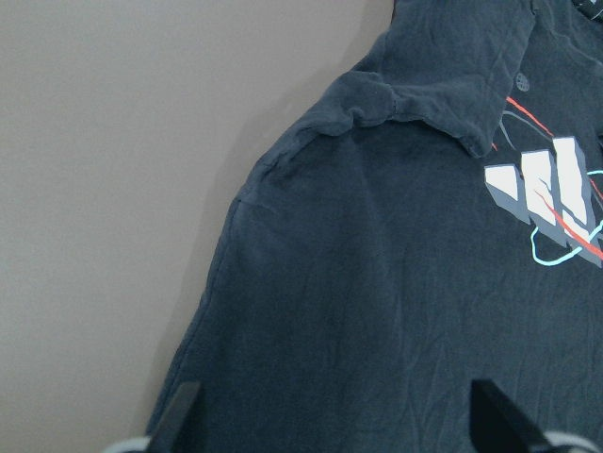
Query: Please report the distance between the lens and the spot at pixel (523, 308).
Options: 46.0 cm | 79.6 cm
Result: 46.0 cm
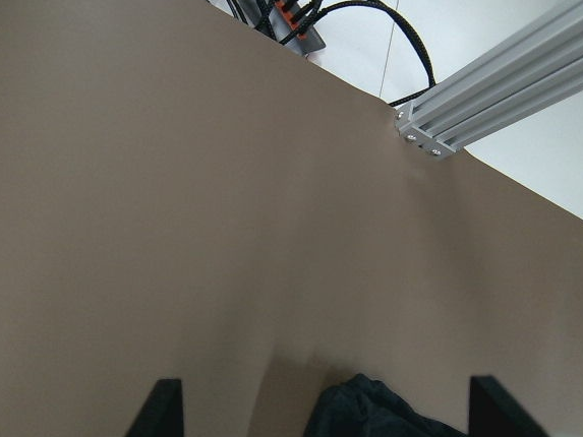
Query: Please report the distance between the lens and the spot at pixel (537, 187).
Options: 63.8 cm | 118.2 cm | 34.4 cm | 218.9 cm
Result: 63.8 cm
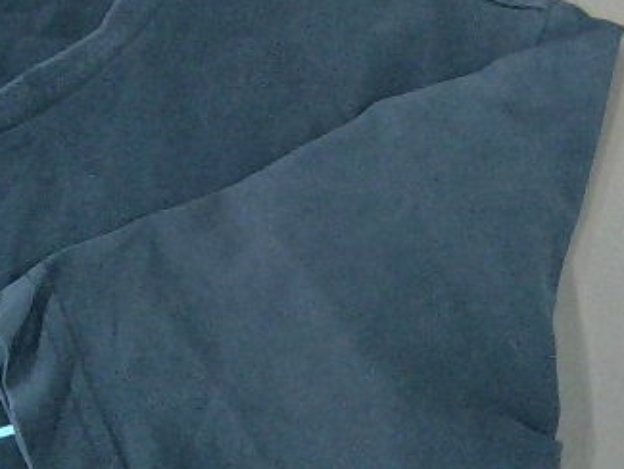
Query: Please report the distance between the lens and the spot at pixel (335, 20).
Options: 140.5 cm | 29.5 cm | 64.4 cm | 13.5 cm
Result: 29.5 cm
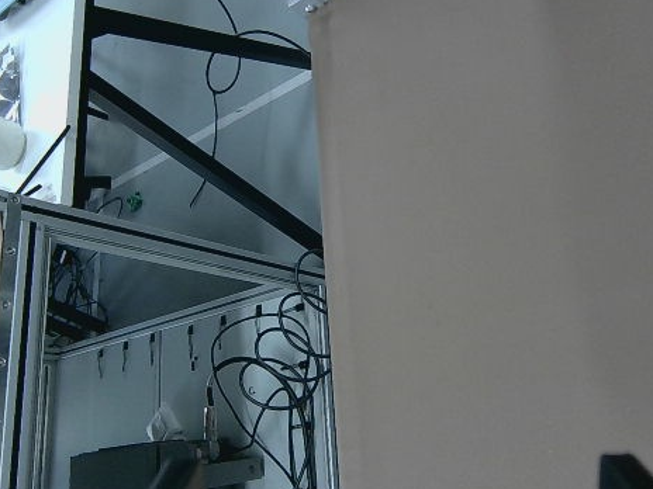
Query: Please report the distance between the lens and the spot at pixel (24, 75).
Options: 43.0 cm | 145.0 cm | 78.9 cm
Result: 145.0 cm
